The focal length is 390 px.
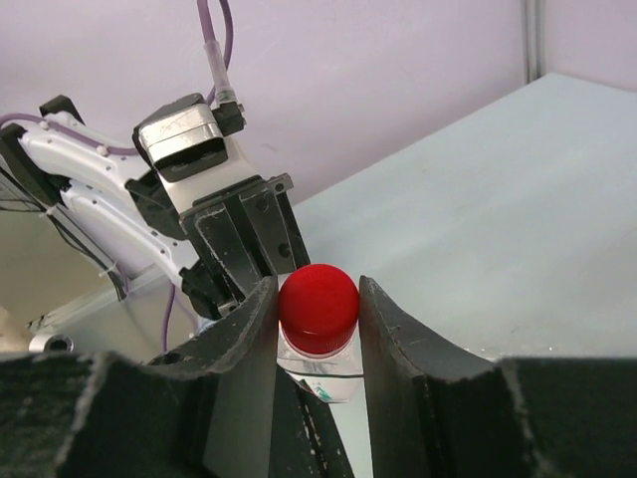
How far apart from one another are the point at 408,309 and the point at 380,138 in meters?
0.470

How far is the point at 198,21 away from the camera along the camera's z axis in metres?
0.638

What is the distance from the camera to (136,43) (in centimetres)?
63.0

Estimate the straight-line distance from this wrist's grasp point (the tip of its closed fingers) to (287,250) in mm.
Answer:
111

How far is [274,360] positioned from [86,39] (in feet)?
2.297

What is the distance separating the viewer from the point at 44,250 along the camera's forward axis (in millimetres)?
1106

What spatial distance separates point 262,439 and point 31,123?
1.687 ft

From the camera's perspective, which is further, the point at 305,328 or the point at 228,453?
the point at 305,328

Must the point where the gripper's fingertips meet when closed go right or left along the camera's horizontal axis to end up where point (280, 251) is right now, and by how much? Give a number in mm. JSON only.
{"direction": "left", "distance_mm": 27}

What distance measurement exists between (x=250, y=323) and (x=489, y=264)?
1.661ft

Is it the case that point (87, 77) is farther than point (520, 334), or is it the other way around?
point (87, 77)

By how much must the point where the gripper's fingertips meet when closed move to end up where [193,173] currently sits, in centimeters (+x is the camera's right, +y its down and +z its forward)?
(-8.1, -6.0, 9.7)

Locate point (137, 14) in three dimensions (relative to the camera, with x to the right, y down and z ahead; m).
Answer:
(-0.293, -0.360, 0.610)

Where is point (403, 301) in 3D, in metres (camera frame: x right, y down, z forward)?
(0.113, 0.084, 0.547)

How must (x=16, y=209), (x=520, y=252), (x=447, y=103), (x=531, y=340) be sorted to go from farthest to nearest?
(x=447, y=103) → (x=16, y=209) → (x=520, y=252) → (x=531, y=340)

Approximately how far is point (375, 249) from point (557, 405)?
2.028ft

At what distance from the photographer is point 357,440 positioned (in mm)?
433

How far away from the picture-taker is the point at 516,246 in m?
0.542

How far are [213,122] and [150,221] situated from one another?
201mm

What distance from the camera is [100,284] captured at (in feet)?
2.916

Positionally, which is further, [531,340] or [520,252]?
[520,252]

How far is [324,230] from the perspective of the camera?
0.736 metres

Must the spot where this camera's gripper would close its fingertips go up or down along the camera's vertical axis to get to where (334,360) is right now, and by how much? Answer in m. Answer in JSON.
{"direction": "down", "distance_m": 0.048}

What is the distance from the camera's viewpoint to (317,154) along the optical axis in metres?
0.848

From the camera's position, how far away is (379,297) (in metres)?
0.118

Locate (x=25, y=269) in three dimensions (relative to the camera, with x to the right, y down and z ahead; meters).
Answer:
(-0.845, 0.080, 1.092)

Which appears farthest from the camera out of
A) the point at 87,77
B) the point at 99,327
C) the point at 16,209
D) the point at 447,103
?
the point at 447,103
